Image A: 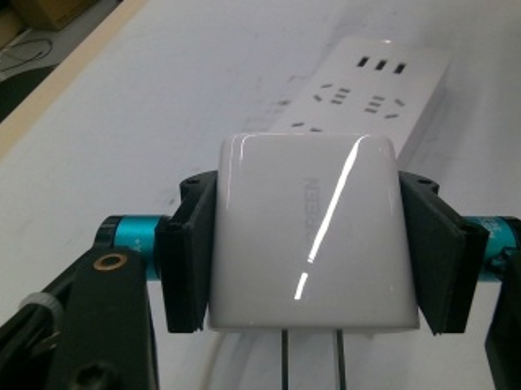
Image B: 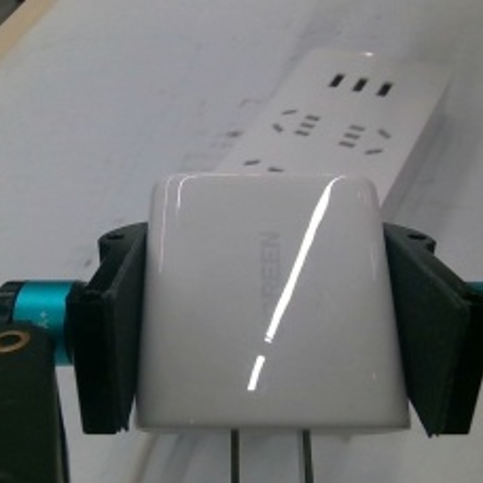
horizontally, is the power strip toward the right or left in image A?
right
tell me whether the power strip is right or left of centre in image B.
right
